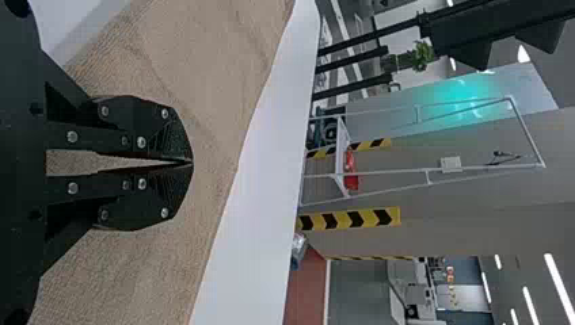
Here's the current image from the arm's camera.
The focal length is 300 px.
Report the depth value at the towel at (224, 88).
32 cm
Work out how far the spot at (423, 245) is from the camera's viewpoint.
225 cm
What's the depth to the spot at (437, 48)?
180 cm
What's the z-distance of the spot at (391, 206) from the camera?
200 cm
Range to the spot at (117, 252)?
19 cm
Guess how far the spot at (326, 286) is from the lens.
279 cm
